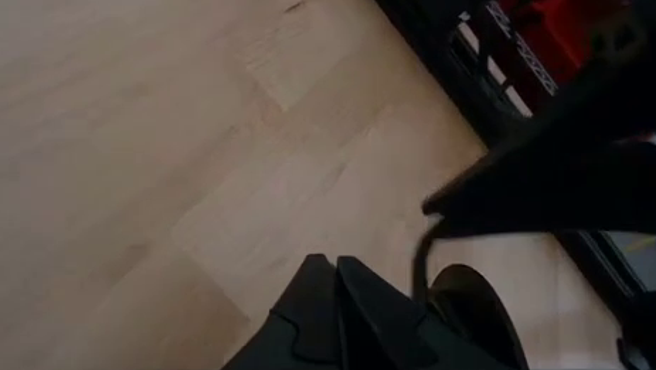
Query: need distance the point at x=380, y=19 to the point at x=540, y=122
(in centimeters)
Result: 26.9cm
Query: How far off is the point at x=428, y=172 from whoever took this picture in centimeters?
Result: 31.9cm
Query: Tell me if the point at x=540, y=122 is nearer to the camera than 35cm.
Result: yes
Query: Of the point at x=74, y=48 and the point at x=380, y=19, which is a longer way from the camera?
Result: the point at x=380, y=19
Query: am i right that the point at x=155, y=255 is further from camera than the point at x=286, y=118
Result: no
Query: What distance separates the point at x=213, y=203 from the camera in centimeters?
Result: 17.6cm
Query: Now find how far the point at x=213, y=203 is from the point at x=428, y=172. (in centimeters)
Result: 18.3cm
